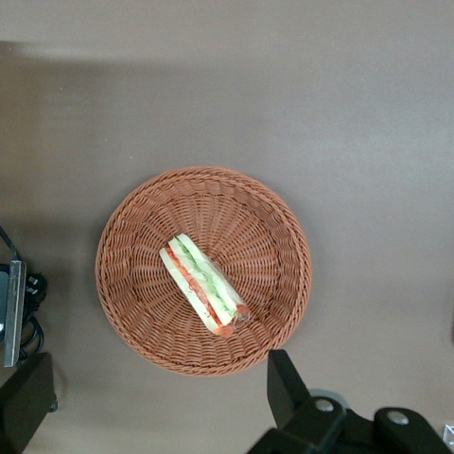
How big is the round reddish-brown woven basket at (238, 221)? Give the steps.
Real size ~ 29.2 cm
Edges: (96, 271), (310, 271)
Size in the image = 310 - 96 = 214 px
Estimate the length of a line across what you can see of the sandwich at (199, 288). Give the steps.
Real size ~ 5.7 cm
Edges: (186, 298), (222, 272)
Size in the image = sqrt((222 - 186)**2 + (298 - 272)**2) = 44 px
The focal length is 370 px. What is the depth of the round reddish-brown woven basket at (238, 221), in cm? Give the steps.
Distance from the camera = focal length * real size / size in the image = 370 * 29.2 / 214 = 50.5 cm
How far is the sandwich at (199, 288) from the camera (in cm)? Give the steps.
Distance from the camera = focal length * real size / size in the image = 370 * 5.7 / 44 = 47.9 cm
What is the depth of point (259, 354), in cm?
51.2
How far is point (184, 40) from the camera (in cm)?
50.6
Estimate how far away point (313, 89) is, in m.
0.508
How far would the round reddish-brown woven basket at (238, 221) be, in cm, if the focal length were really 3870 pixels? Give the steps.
Distance from the camera = focal length * real size / size in the image = 3870 * 29.2 / 214 = 528.1 cm
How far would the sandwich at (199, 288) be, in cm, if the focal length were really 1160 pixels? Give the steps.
Distance from the camera = focal length * real size / size in the image = 1160 * 5.7 / 44 = 150.3 cm
